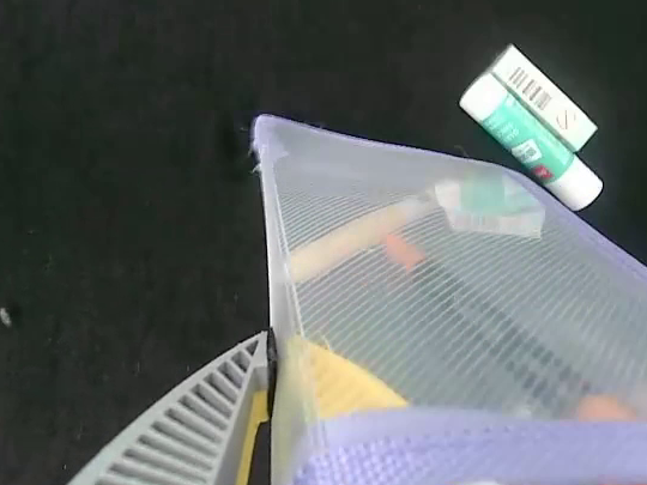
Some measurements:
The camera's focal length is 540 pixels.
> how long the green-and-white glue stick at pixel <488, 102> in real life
It comes to about 9.1 centimeters.
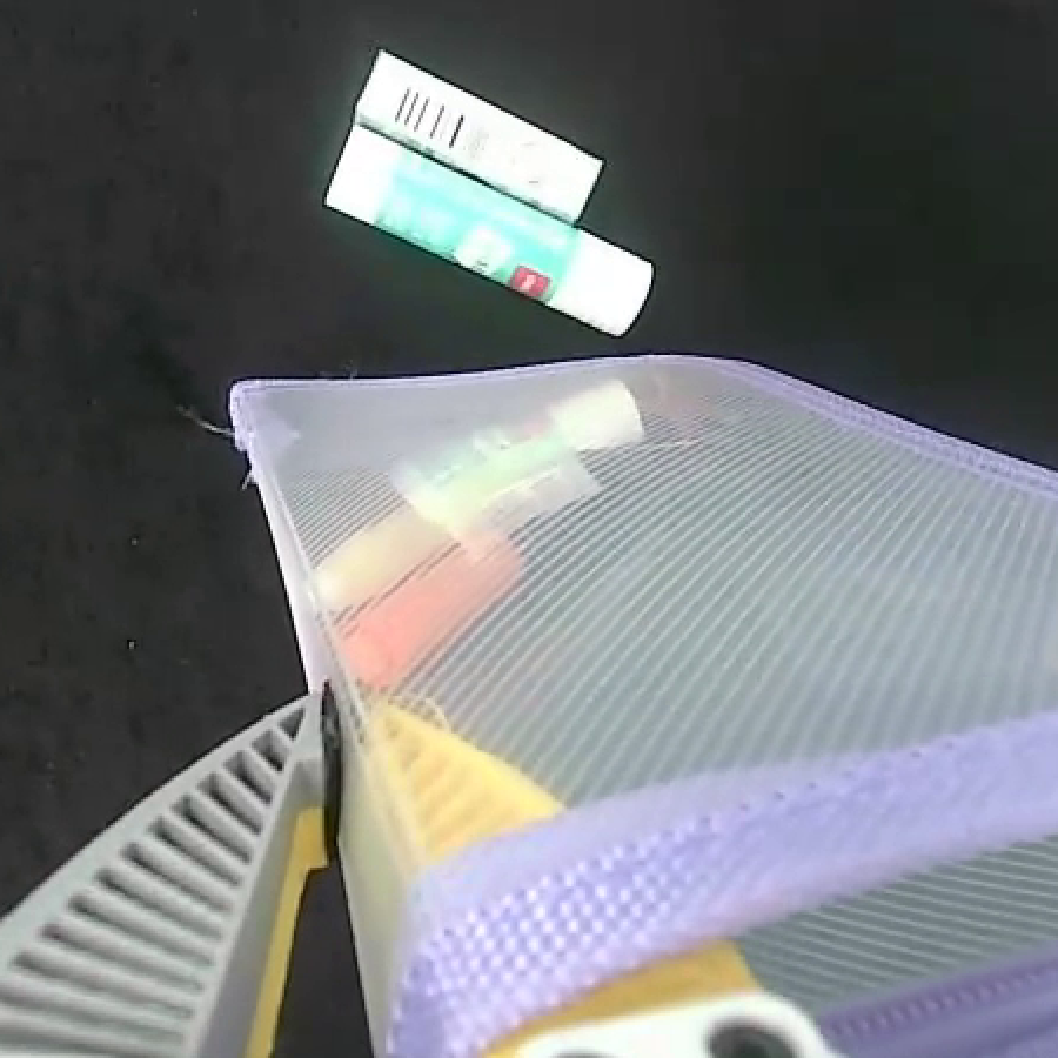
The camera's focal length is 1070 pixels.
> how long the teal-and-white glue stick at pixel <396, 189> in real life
It comes to about 8.9 centimeters.
